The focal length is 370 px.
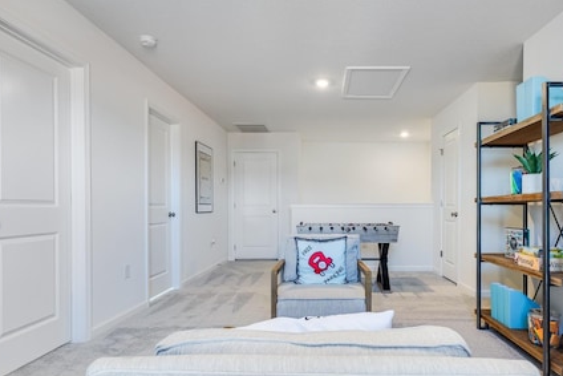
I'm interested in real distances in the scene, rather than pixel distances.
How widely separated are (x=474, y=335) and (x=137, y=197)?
10.2ft

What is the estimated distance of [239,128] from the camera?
6536 mm

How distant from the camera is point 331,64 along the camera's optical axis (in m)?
3.56

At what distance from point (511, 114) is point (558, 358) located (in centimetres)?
277

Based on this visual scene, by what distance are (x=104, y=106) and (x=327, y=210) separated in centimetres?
351

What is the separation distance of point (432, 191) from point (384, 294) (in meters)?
2.27

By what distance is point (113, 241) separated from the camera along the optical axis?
320 cm

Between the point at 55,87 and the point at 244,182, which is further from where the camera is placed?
the point at 244,182

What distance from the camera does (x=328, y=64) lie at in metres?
3.57

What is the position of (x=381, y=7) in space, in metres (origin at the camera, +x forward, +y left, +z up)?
(2.55, -0.69, 1.21)

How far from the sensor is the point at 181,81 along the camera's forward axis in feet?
14.0

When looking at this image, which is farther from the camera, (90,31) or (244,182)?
(244,182)

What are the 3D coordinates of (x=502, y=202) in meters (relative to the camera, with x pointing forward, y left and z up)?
(2.55, -1.62, -0.11)

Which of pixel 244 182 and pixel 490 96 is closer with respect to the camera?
pixel 490 96

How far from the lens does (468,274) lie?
12.9 ft

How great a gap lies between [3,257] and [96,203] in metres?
0.78

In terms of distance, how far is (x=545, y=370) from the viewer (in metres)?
1.80

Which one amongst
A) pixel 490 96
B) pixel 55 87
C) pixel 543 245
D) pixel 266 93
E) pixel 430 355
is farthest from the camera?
pixel 266 93

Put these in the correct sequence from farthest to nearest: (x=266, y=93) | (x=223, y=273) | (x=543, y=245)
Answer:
(x=223, y=273) > (x=266, y=93) > (x=543, y=245)

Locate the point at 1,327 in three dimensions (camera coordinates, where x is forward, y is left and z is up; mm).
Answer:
(2261, 1552, -796)

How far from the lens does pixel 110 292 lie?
123 inches

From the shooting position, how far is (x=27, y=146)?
2508 mm

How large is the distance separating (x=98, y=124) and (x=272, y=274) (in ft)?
5.76
